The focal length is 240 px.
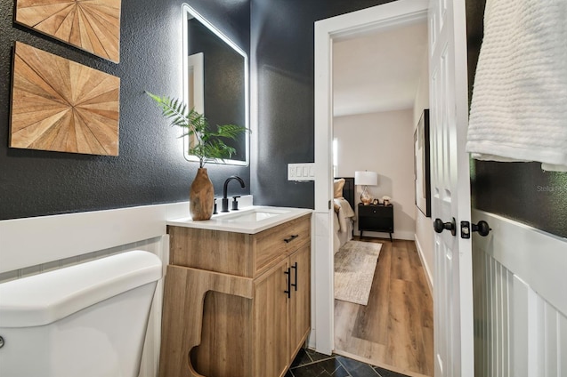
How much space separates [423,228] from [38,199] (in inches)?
143

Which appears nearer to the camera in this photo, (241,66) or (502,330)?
(502,330)

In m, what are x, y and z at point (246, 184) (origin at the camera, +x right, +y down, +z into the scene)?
(-0.29, -0.03, 1.83)

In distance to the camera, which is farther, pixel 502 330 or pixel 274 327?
pixel 274 327

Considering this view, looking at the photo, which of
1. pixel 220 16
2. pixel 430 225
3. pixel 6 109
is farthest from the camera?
pixel 430 225

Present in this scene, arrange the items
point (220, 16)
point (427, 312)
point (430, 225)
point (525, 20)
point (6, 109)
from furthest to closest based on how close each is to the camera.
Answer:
1. point (430, 225)
2. point (427, 312)
3. point (220, 16)
4. point (6, 109)
5. point (525, 20)

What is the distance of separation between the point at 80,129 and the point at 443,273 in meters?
1.60

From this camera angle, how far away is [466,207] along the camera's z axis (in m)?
0.80

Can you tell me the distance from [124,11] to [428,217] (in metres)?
2.87

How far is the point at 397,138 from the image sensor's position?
15.3 feet

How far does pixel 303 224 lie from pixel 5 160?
51.0 inches

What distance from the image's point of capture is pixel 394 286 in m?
2.52

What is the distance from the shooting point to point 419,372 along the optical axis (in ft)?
4.56

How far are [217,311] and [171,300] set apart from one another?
234mm

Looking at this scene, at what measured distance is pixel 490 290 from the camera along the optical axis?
0.88 meters

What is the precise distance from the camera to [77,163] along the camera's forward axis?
89 centimetres

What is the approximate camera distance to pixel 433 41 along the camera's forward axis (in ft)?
3.95

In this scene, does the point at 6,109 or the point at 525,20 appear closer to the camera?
the point at 525,20

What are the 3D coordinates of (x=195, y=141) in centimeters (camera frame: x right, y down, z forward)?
(-51, -27, 139)

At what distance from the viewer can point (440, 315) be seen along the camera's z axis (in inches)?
44.2

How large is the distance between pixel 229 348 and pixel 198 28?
67.6 inches

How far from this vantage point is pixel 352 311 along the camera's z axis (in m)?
2.04

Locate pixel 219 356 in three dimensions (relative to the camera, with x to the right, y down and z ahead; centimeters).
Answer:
(-28, 74, 104)
